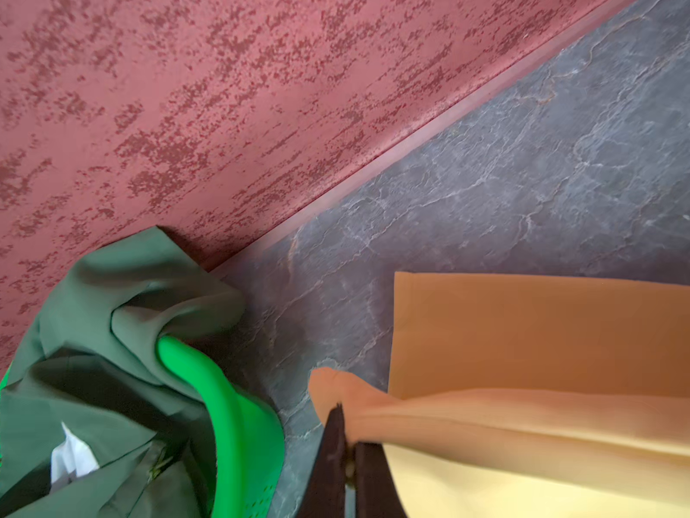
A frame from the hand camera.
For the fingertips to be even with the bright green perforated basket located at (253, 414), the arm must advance 0.07 m.
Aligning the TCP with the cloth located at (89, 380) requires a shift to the left.
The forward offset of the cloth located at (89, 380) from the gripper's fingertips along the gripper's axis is 0.10 m.
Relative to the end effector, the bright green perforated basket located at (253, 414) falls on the left.
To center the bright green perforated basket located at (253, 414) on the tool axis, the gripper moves 0.07 m left and 0.10 m down.
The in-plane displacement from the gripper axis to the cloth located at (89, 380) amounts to 0.20 m left and 0.09 m down.
